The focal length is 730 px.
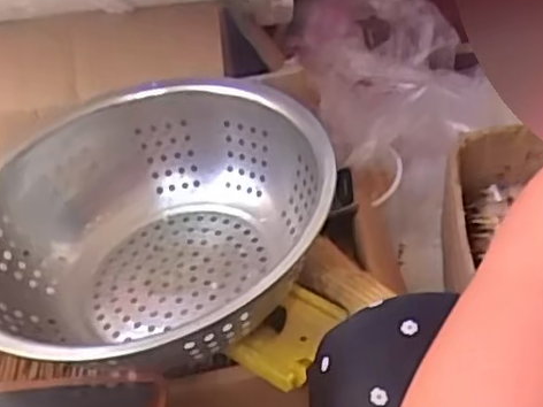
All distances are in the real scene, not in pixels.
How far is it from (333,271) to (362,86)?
0.437m

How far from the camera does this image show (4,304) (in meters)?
0.728

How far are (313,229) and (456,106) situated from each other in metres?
0.526

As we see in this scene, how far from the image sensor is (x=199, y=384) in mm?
708

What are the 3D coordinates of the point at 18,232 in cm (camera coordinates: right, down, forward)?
(-24.7, 3.4, 77.7)

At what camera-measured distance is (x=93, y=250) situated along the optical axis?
2.662 feet

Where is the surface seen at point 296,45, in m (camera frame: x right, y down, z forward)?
(0.048, -0.266, 1.302)

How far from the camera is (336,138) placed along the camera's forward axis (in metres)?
1.027

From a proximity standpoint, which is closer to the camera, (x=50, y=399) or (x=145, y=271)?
(x=50, y=399)

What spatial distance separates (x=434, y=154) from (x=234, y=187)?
412 millimetres

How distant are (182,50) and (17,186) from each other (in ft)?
1.040

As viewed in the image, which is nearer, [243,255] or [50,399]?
[50,399]

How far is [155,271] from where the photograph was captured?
0.797 m

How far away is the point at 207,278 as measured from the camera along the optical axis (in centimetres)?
77.7

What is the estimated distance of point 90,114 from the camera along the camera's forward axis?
2.725 ft

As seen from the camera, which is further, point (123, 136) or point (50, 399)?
point (123, 136)

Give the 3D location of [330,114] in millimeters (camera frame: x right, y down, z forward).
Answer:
(88, -124, 1059)

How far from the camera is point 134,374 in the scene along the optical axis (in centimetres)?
65.2

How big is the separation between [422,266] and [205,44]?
1.447 ft

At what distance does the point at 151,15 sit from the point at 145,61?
9.8 centimetres

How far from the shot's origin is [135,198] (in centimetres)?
86.2
